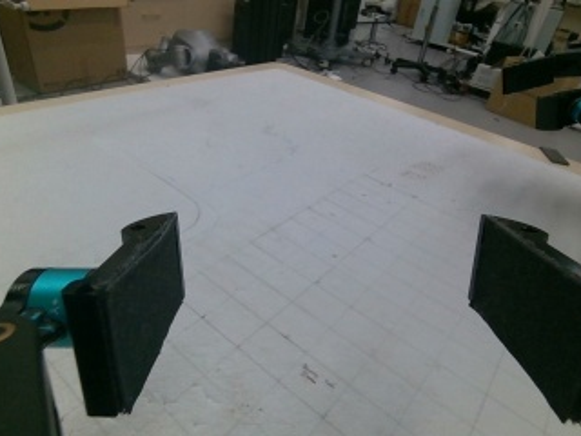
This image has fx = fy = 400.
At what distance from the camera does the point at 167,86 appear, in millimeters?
Around 452 millimeters.

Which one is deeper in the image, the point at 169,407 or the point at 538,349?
The point at 169,407.

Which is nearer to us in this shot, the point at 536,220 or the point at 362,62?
The point at 536,220.

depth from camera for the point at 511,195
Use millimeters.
Around 341 millimeters.

